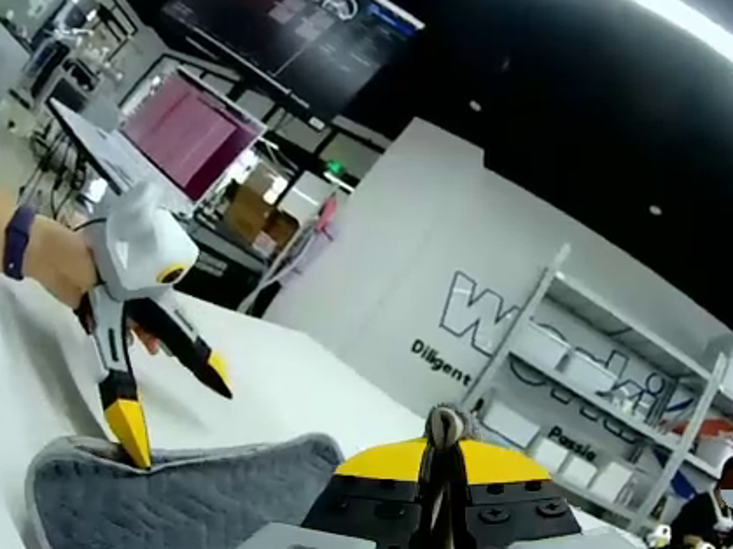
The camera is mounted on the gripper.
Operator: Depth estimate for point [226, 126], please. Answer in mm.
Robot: Approximately 719 mm.
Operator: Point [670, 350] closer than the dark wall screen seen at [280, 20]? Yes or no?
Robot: No.
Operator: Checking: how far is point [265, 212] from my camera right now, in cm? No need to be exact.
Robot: Approximately 318 cm.
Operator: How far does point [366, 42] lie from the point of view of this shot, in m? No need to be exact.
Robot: Approximately 0.67 m.
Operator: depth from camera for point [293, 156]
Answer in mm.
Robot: Approximately 4017 mm.
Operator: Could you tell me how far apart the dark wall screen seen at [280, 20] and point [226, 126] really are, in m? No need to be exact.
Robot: Approximately 0.26 m.
